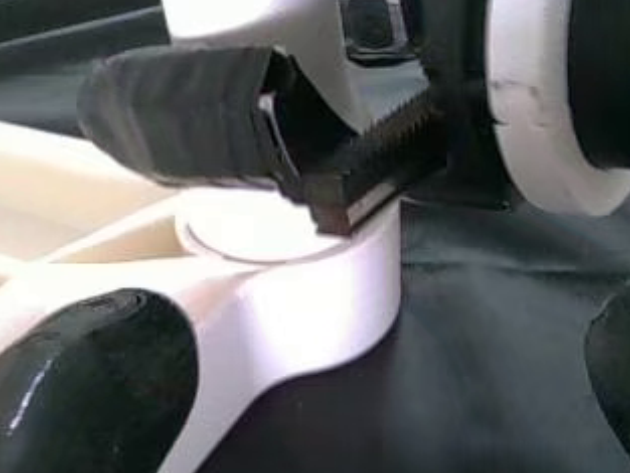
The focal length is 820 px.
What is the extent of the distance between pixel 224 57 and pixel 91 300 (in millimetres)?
57

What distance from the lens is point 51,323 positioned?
0.284 feet

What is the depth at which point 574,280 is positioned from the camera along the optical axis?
0.231 m

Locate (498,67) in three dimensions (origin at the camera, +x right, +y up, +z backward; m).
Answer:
(0.026, 0.024, -0.119)

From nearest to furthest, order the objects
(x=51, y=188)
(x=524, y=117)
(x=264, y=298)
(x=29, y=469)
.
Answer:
(x=29, y=469) < (x=524, y=117) < (x=264, y=298) < (x=51, y=188)

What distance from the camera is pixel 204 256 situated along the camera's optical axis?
0.188 m

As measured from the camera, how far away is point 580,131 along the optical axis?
0.122 m

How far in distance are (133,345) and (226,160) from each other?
6.0 centimetres

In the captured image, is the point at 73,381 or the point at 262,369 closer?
the point at 73,381

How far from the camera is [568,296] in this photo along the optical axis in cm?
22.6

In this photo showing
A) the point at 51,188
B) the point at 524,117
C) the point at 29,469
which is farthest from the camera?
the point at 51,188

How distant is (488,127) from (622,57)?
0.024 m

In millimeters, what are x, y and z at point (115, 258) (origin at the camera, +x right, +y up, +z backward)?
(-49, -6, -205)

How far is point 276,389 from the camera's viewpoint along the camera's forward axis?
0.690 ft

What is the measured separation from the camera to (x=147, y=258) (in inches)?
8.05

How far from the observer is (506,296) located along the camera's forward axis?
22.8 centimetres

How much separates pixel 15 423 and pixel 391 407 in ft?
0.465

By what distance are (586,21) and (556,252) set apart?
136mm

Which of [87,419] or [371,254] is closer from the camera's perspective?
[87,419]

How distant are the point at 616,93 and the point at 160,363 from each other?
0.073 m

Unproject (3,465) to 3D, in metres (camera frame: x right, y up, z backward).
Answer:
(-0.024, -0.018, -0.064)

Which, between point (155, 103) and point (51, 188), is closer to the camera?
point (155, 103)

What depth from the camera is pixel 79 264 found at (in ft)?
0.637
